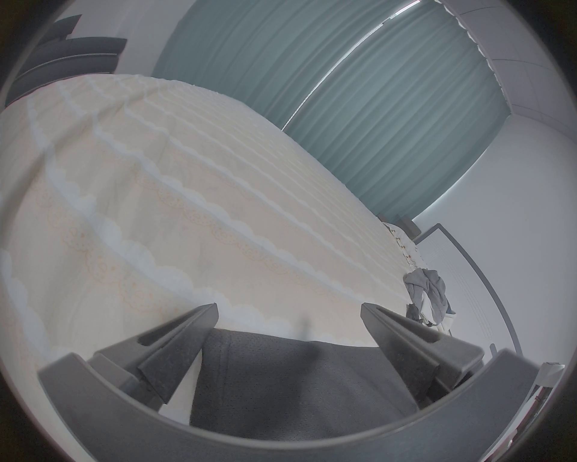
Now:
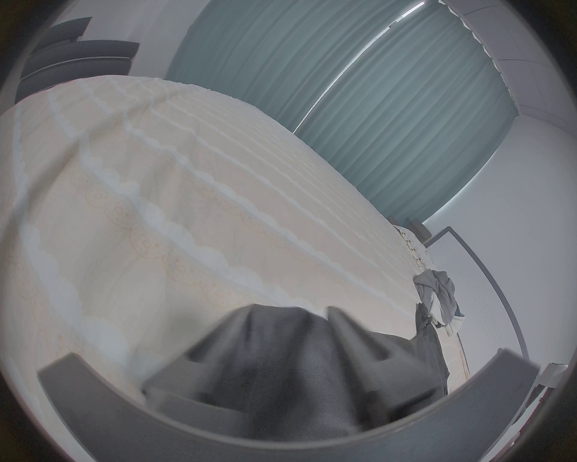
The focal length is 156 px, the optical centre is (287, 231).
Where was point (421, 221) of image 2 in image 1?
[411, 218]
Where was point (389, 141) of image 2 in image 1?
[380, 138]
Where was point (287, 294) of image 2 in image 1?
[260, 315]
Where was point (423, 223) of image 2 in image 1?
[412, 220]
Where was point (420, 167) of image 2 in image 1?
[410, 164]
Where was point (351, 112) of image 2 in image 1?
[341, 109]
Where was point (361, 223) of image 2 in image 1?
[349, 223]
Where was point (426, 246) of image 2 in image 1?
[416, 243]
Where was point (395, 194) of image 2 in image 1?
[384, 191]
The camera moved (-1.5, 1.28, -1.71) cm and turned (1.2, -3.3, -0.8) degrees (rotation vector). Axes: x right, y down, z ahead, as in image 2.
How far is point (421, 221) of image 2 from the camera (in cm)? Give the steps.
In image 1: (411, 218)
Lens distortion: too large to triangulate
Estimated depth ≈ 150.0 cm
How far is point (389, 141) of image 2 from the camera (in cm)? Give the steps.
In image 1: (380, 138)
Lens distortion: too large to triangulate
Estimated depth ≈ 111.1 cm
